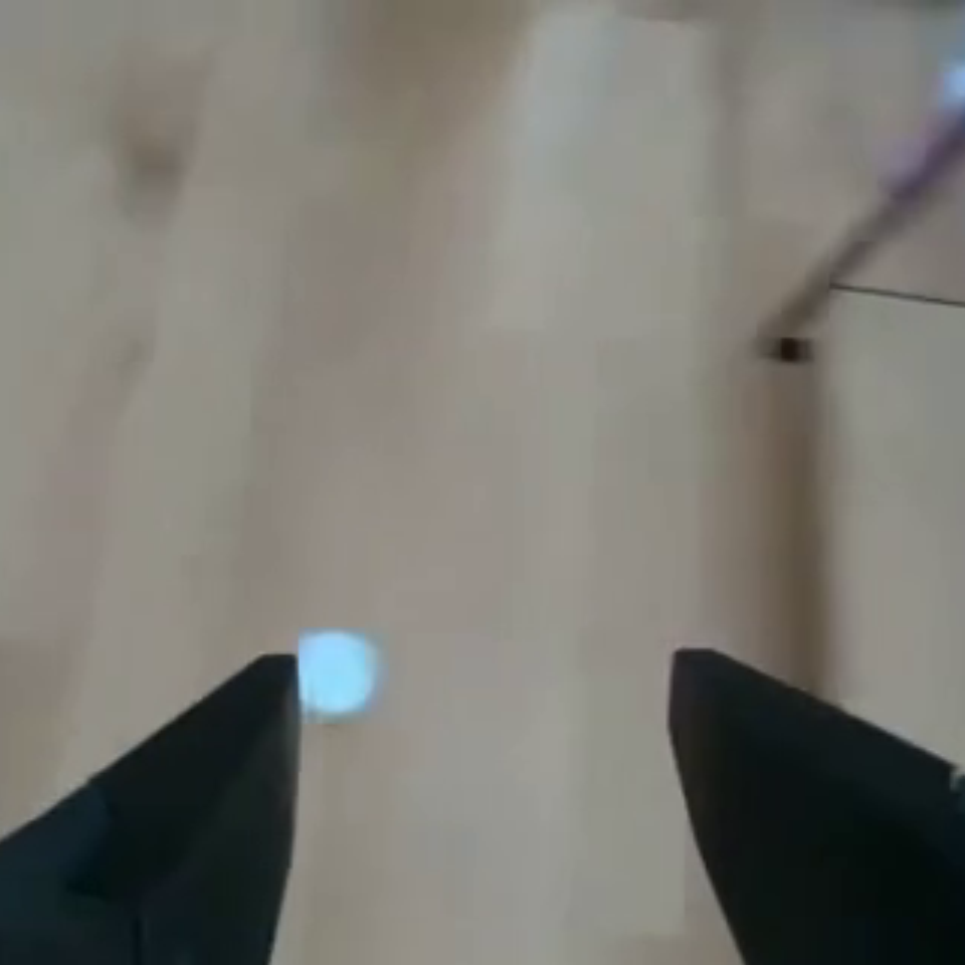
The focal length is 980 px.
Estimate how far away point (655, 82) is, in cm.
47.5
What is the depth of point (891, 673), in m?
0.345
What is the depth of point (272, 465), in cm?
39.3
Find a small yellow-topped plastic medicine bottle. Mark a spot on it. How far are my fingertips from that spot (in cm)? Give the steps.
Where the fingertips would meet: at (479, 698), depth ≈ 10.9 cm
Small yellow-topped plastic medicine bottle: at (333, 677), depth ≈ 30.6 cm
Ahead = object depth - fingertip depth = 30.6 - 10.9 = 19.7 cm
Right of the fingertips ≈ -2.7 cm
Down from the fingertips ≈ 2.7 cm
Straight-line distance = √(ahead² + right² + down²) = √(19.7² + (-2.7)² + 2.7²) = 20.1 cm
